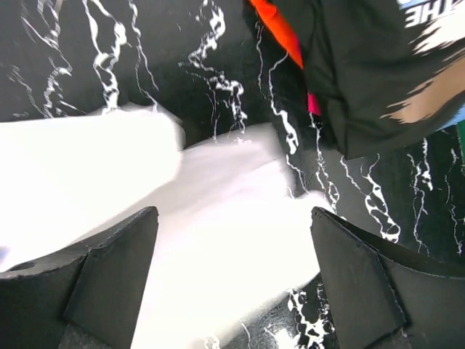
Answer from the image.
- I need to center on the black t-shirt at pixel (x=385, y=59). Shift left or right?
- Easy: right.
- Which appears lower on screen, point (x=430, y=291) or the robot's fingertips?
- In the image, point (x=430, y=291) appears lower than the robot's fingertips.
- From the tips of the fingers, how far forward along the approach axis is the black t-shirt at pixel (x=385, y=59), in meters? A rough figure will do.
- Around 0.14 m forward.
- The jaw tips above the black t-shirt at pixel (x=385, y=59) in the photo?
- No.
